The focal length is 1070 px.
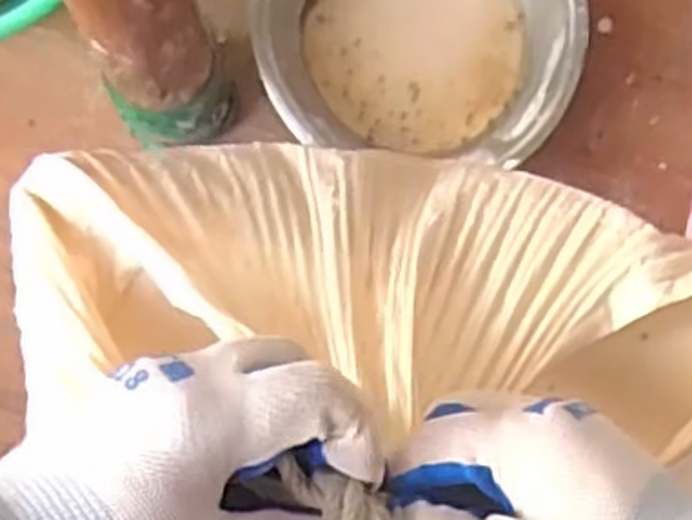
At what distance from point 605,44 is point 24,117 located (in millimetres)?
656

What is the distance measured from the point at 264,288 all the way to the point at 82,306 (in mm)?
78

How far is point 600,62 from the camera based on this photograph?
1255 millimetres

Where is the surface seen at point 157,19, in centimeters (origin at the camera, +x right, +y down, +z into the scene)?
(-15.6, -19.9, 94.8)

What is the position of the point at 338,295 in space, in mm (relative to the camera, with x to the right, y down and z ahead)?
(-3, 15, 454)

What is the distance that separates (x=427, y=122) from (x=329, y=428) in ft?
3.068

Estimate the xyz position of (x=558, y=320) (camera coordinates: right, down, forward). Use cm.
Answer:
(9.1, 2.6, 45.3)

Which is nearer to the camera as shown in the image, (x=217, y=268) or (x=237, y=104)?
(x=217, y=268)

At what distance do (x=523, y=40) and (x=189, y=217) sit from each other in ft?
2.744

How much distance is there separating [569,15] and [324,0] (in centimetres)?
27.2

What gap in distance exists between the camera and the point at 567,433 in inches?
13.13

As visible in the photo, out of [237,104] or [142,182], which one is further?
[237,104]

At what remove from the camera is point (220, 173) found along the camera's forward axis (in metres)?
0.501

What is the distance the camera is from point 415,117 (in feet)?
4.065

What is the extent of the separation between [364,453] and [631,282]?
16.9 cm

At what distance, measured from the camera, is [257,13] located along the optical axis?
1154 millimetres

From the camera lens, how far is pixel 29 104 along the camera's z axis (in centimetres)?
123.3

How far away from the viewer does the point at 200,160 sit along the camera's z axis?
19.85 inches

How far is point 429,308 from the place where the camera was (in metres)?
0.462

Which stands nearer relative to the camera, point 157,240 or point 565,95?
point 157,240

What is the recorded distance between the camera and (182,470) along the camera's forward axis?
1.008ft
